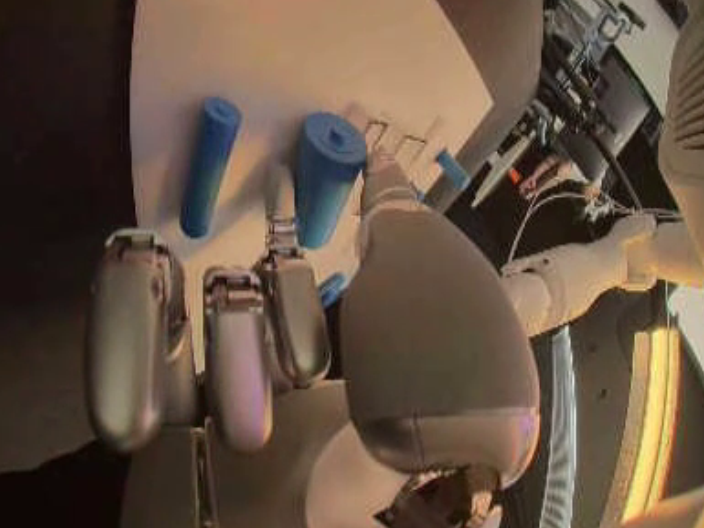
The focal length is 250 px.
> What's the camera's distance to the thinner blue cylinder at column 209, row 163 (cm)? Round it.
8 cm.
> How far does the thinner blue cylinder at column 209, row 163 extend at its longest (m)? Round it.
0.05 m.
